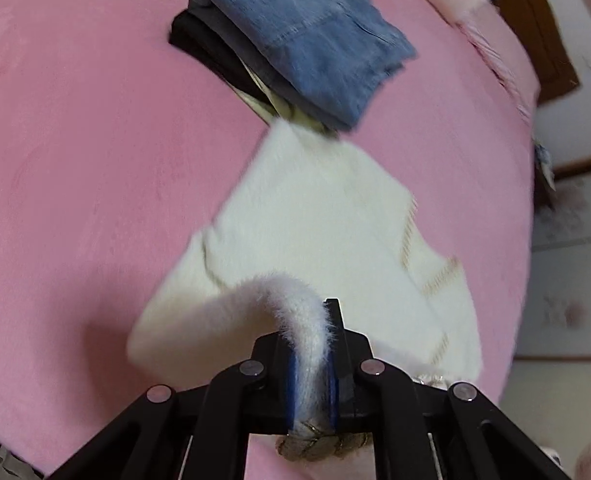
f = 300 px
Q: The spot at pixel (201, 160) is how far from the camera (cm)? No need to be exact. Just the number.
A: 31
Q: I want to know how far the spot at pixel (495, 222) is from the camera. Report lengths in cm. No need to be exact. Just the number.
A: 66
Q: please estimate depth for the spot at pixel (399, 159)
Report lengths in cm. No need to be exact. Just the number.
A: 48
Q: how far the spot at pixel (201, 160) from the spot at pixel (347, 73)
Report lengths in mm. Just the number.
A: 205
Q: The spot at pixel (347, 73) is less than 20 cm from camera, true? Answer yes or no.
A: No
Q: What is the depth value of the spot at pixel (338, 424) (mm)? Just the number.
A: 66
